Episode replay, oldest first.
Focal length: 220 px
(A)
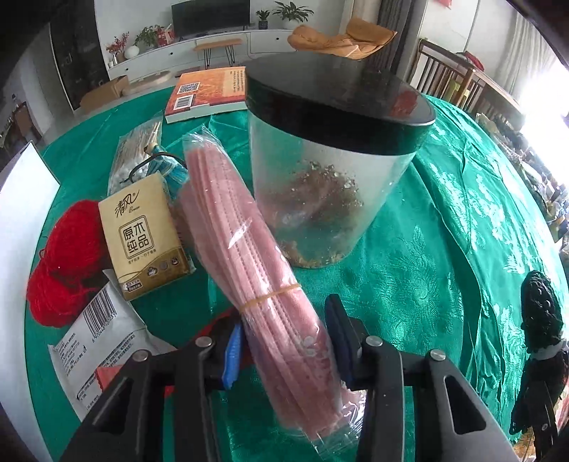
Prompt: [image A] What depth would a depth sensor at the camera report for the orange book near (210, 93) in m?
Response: 0.240 m

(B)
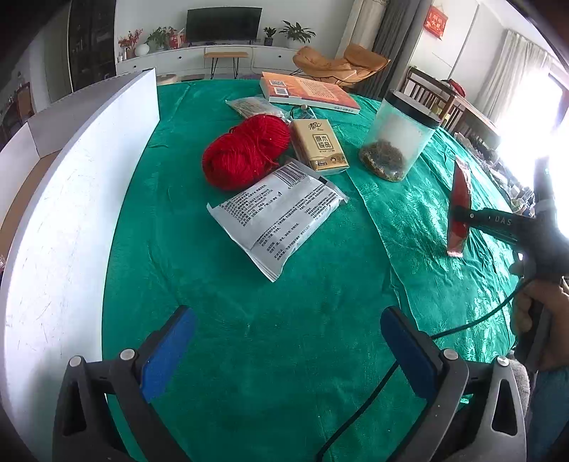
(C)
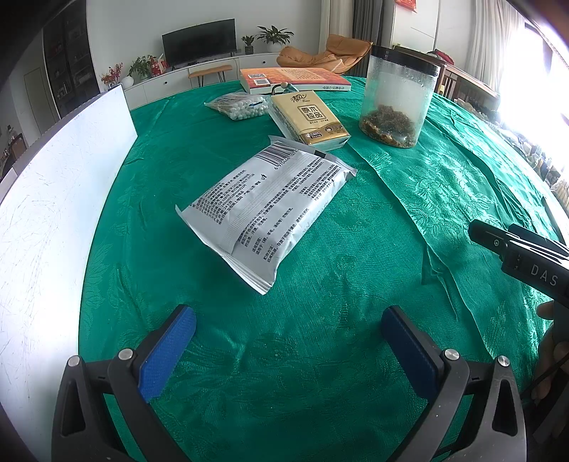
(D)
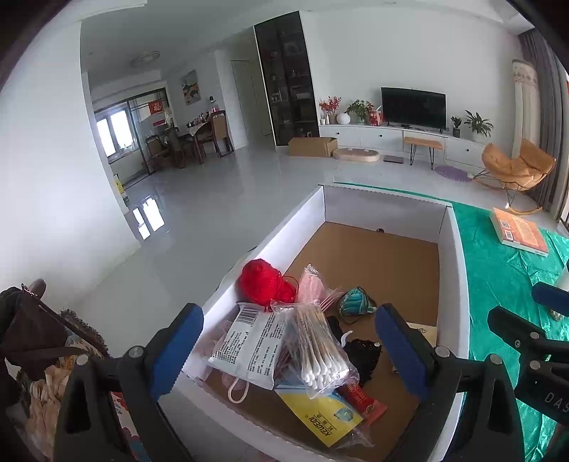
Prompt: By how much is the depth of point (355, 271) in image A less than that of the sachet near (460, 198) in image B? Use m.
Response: 0.029 m

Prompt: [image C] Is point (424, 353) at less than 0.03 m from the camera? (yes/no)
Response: No

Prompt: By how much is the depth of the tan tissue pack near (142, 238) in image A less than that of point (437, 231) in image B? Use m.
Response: 0.132 m

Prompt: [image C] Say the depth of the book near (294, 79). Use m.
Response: 0.330 m

